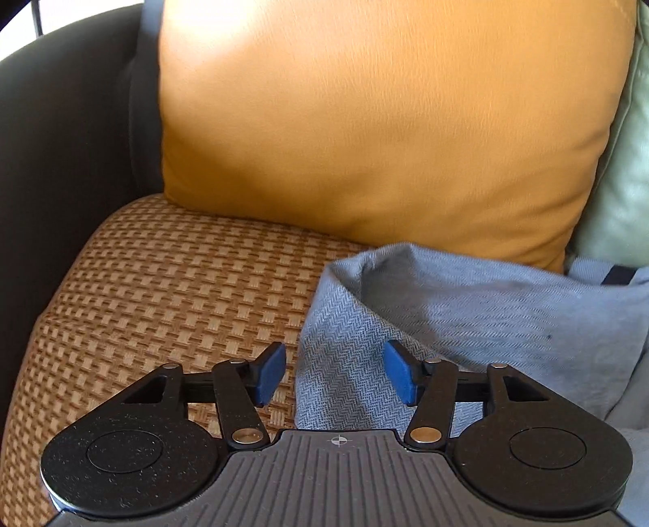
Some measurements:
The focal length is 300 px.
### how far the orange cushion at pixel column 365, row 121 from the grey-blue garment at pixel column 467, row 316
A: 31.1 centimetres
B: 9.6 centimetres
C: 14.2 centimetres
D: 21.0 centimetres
C

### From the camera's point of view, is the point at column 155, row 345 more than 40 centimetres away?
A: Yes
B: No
B

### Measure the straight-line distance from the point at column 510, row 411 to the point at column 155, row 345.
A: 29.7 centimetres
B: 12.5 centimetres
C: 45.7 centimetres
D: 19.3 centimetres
D

